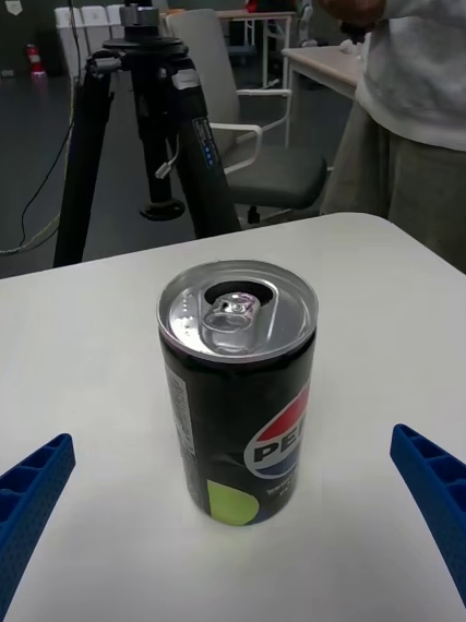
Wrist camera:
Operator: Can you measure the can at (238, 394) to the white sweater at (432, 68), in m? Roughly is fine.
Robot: 0.82 metres
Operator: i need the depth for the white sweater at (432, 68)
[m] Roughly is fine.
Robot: 0.73 metres
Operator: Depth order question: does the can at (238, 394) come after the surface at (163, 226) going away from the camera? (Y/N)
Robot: N
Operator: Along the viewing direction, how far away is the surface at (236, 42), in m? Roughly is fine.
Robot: 5.76 metres
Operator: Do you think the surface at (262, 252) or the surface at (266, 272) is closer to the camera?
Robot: the surface at (266, 272)
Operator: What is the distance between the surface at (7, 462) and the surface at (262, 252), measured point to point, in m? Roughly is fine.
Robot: 0.24 metres
